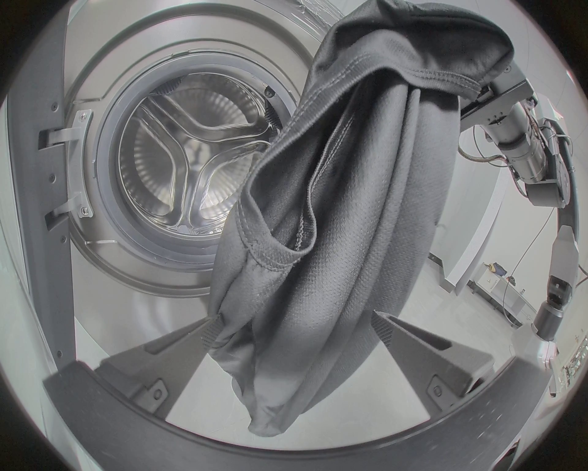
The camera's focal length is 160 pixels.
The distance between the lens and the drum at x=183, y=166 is 36.8cm.
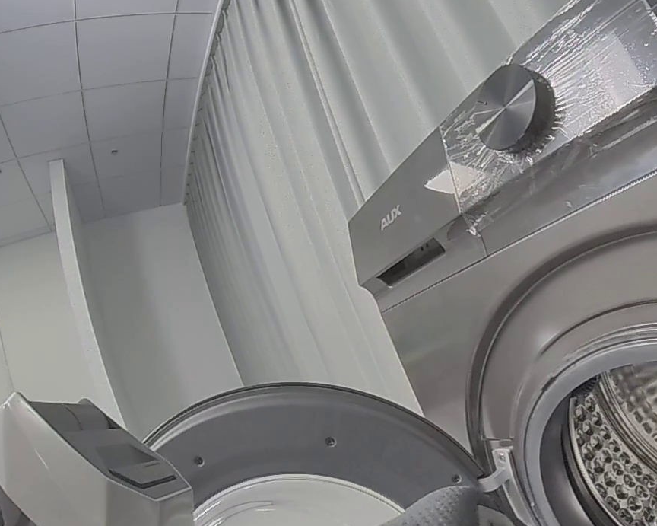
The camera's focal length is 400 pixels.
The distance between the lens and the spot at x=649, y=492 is 35.7cm.
